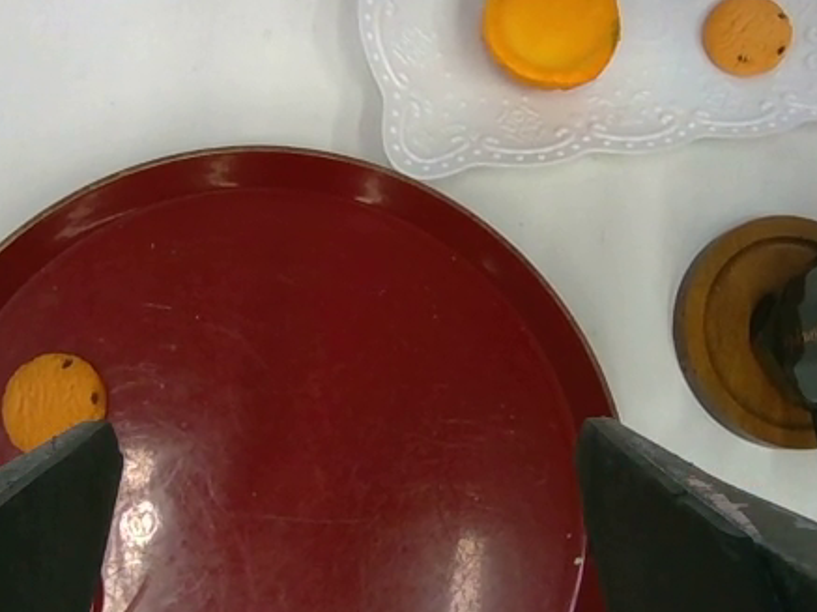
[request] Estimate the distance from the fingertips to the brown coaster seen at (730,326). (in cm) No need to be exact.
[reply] 28
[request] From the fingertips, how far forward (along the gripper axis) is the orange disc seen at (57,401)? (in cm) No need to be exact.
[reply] 11
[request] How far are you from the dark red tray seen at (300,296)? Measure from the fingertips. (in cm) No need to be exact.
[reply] 21
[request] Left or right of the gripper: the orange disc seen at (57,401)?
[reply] left
